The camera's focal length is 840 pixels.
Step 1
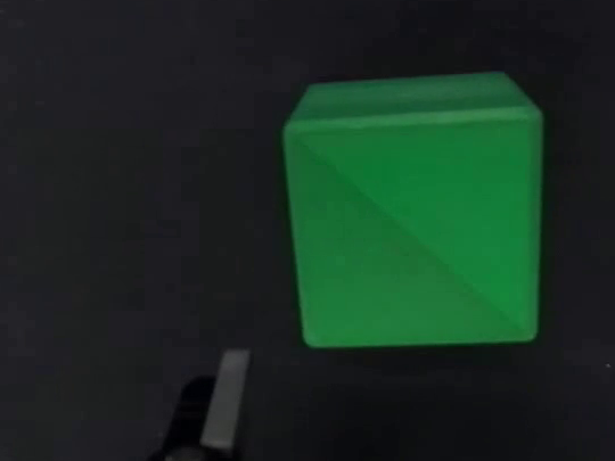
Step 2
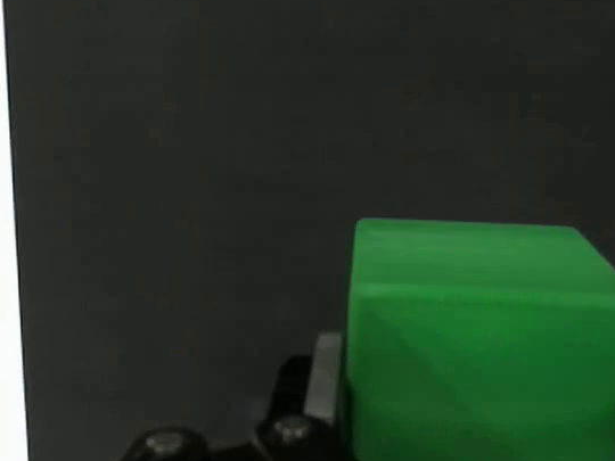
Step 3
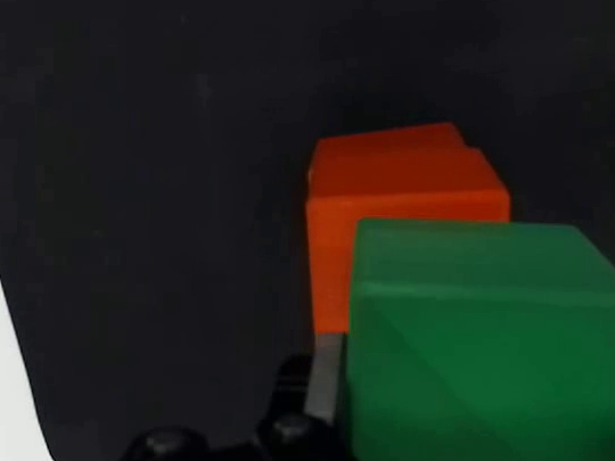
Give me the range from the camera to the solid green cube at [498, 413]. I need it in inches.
About 5.8 inches.

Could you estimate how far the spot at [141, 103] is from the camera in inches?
About 12.3 inches.

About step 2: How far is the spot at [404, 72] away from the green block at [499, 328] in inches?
About 5.3 inches.

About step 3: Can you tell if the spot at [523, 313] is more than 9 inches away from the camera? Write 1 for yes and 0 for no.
0

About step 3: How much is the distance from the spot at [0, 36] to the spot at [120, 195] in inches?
About 2.8 inches.

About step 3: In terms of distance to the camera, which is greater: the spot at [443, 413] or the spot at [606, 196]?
The spot at [606, 196].

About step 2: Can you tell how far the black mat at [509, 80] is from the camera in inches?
About 10.1 inches.

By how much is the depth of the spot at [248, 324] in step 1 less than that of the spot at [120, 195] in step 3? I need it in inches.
3.2 inches.

